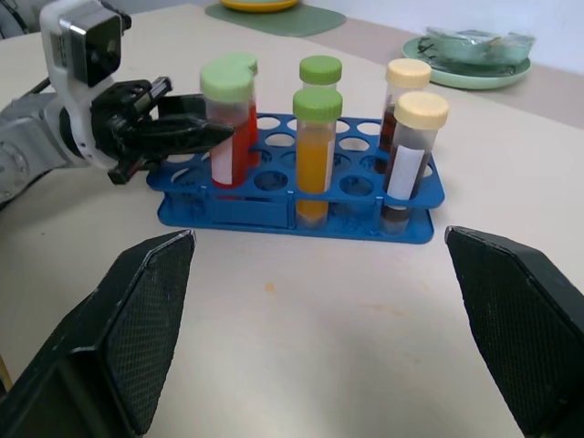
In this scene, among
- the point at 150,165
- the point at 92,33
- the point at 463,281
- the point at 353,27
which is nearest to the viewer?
the point at 463,281

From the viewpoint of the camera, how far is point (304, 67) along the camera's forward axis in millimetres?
280

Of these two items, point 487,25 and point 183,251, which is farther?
point 487,25

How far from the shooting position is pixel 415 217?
1.018 feet

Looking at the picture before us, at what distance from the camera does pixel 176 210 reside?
322mm

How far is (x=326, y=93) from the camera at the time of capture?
0.25m

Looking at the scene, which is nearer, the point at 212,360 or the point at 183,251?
the point at 183,251

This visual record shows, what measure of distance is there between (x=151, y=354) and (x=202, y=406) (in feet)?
0.54

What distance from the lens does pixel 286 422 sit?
0.661ft

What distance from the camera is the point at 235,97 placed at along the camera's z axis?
25.9cm

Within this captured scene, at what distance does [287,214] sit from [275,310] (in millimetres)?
83

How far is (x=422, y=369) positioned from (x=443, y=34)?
0.51 m

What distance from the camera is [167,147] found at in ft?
0.88

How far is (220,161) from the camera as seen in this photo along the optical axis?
28.4cm

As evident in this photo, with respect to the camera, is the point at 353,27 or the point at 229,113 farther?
the point at 353,27

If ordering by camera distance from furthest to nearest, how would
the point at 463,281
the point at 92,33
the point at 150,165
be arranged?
1. the point at 150,165
2. the point at 92,33
3. the point at 463,281

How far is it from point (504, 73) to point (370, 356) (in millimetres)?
500

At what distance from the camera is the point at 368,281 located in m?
0.27

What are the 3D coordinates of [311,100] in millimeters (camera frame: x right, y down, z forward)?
(16, -79, 246)

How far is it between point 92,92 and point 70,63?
0.100 feet

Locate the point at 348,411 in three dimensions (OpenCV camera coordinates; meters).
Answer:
(0.034, 0.111, 0.204)

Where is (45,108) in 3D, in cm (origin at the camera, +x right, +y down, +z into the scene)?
(-18.4, -8.2, 27.1)

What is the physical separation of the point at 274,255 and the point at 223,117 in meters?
0.11
